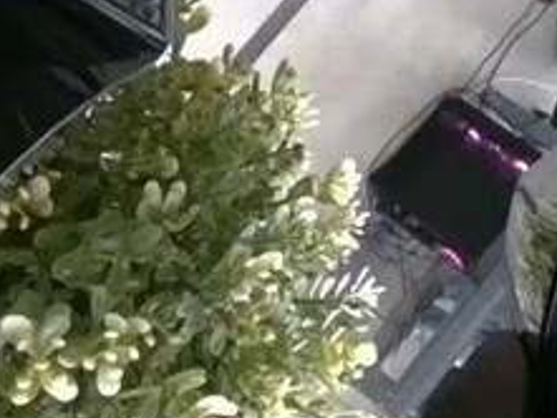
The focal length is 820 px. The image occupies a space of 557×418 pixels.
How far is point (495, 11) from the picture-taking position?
2802 mm

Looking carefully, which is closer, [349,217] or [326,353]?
[326,353]

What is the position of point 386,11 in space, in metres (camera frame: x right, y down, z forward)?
(0.304, -0.549, 2.274)

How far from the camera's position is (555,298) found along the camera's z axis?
10.5 cm

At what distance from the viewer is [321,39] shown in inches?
83.72

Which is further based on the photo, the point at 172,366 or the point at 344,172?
the point at 344,172

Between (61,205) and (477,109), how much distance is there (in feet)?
9.58

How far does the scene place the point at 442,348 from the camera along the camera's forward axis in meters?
2.96

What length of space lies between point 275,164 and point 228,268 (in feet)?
0.13

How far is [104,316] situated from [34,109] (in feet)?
0.25

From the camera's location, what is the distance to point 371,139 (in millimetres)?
2668

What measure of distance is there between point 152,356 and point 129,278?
0.02 metres

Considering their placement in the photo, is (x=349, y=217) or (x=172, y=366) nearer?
(x=172, y=366)

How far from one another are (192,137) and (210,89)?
0.02m

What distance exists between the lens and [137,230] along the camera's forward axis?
21.4 cm

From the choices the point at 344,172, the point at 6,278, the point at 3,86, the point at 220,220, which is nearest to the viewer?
the point at 3,86

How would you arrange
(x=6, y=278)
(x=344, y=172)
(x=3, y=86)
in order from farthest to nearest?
(x=344, y=172)
(x=6, y=278)
(x=3, y=86)

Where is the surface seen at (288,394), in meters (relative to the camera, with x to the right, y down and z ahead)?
(0.004, 0.052, 0.236)

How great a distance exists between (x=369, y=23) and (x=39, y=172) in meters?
2.11

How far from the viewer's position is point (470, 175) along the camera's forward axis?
9.359 feet

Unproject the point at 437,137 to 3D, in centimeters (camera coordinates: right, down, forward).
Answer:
(57.3, -26.0, 291.3)

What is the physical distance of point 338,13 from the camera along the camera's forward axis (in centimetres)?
211.5

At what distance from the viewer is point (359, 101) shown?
8.086 feet
